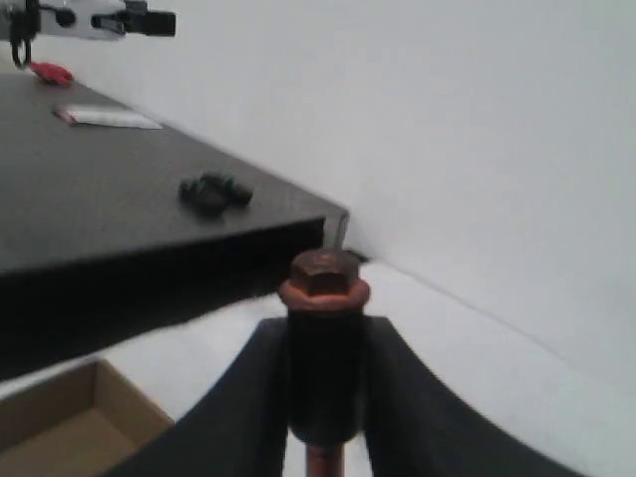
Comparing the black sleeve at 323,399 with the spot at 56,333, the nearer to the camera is the black sleeve at 323,399.
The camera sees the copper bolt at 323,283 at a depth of 4.0 inches.
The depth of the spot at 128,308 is 22.4 inches.
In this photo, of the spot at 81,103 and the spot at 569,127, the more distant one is the spot at 81,103.
